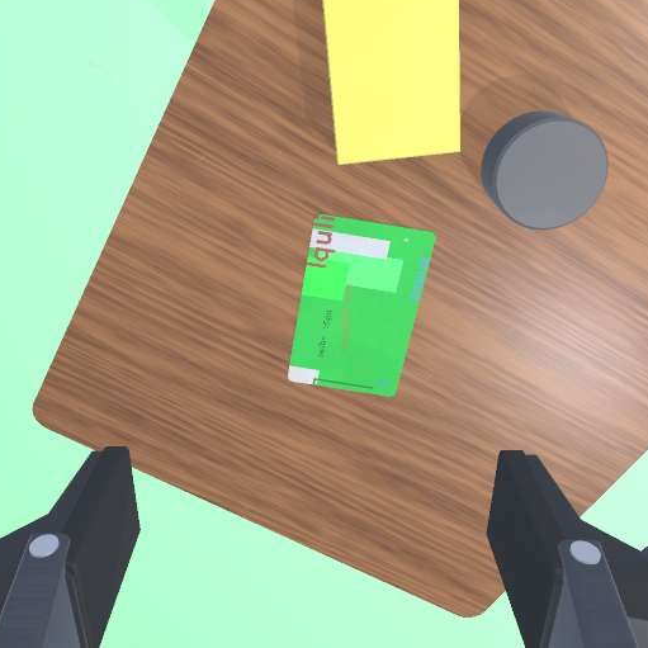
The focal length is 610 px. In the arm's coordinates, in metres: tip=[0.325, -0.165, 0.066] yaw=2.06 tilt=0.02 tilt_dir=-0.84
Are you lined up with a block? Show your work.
Block: pixel (393, 62)
Spot straight below the gripper: (320, 252)
Gap right in the picture ≈ 0.026 m
Gap up in the picture ≈ 0.080 m
Picture right, in the arm's axes = (cos(yaw), sin(yaw)) = (cos(2.06), sin(2.06)) = (-0.470, 0.883)
Picture up, in the arm's axes = (-sin(yaw), cos(yaw)) = (-0.883, -0.470)
Move = gap right * picture right + gap up * picture up = 0.026 * (-0.470, 0.883) + 0.080 * (-0.883, -0.470) = (-0.083, -0.015) m
Target = tip + move = (0.325, -0.165) + (-0.083, -0.015) = (0.242, -0.180) m
Length of the move = sqrt((-0.083)^2 + (-0.015)^2) = 0.084 m
Lined up (within 0.02 m)? 0.084 >= 0.02, so no
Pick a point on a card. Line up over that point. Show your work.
Card: pixel (358, 303)
Spot straight below the gripper: (320, 252)
Gap right in the picture ≈ 0.018 m
Gap up in the picture ≈ -0.024 m
Picture right, in the arm's axes = (cos(yaw), sin(yaw)) = (cos(2.06), sin(2.06)) = (-0.470, 0.883)
Picture up, in the arm's axes = (-sin(yaw), cos(yaw)) = (-0.883, -0.470)
Move = gap right * picture right + gap up * picture up = 0.018 * (-0.470, 0.883) + (-0.024) * (-0.883, -0.470) = (0.013, 0.027) m
Target = tip + move = (0.325, -0.165) + (0.013, 0.027) = (0.338, -0.138) m
Length of the move = sqrt(0.013^2 + 0.027^2) = 0.030 m
Lined up before the move (within 0.02 m)? 0.030 >= 0.02, so no
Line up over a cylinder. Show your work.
Cylinder: pixel (544, 169)
Spot straight below the gripper: (320, 252)
Gap right in the picture ≈ 0.085 m
Gap up in the picture ≈ 0.043 m
Picture right, in the arm's axes = (cos(yaw), sin(yaw)) = (cos(2.06), sin(2.06)) = (-0.470, 0.883)
Picture up, in the arm's axes = (-sin(yaw), cos(yaw)) = (-0.883, -0.470)
Move = gap right * picture right + gap up * picture up = 0.085 * (-0.470, 0.883) + 0.043 * (-0.883, -0.470) = (-0.078, 0.055) m
Target = tip + move = (0.325, -0.165) + (-0.078, 0.055) = (0.247, -0.110) m
Length of the move = sqrt((-0.078)^2 + 0.055^2) = 0.095 m
Lined up before the move (within 0.02 m)? 0.095 >= 0.02, so no
